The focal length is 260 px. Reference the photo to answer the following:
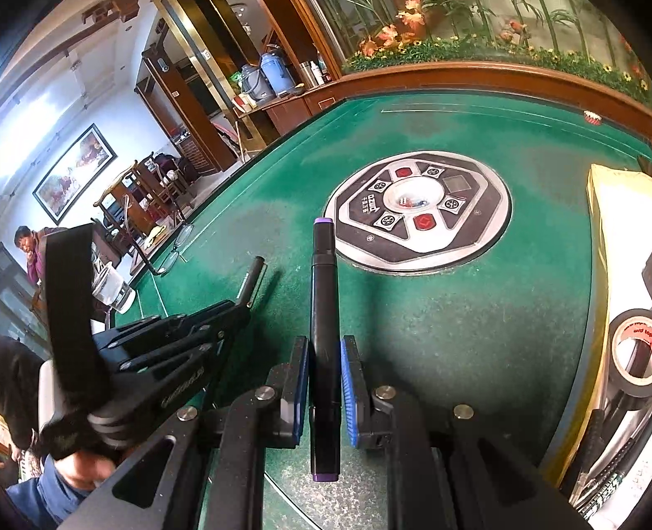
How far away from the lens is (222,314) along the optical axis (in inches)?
6.88

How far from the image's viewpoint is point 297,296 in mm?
211

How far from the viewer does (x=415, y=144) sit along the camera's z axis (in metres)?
0.308

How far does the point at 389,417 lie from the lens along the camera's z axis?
0.067 metres

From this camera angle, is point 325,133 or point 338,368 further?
point 325,133

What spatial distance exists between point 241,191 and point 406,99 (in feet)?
1.357

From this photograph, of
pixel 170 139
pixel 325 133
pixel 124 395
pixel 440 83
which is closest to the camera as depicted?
pixel 124 395

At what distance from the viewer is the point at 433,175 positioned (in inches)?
9.72

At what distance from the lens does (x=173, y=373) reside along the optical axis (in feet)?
0.334

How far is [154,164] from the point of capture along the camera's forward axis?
248.2cm

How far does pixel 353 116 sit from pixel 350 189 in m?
0.313

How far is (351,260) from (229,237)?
200 mm

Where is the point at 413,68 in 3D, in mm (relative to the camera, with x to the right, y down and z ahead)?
(411, -934, 884)

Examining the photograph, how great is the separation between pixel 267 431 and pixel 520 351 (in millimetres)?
142

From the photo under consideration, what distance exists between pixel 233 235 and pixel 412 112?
1.268 ft

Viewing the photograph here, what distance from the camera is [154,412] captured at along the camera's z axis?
8.1 cm

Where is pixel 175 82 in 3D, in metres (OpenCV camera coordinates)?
(-2.143, -2.659, 2.483)

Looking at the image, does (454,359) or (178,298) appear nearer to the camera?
(454,359)

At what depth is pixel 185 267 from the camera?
1.112 ft

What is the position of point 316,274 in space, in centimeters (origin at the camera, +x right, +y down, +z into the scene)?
(-0.5, 0.5, 14.1)

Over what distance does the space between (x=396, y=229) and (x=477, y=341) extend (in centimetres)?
11.9

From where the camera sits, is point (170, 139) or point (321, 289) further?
point (170, 139)

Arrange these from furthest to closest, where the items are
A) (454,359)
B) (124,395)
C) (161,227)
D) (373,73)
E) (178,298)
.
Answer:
(161,227) → (373,73) → (178,298) → (454,359) → (124,395)
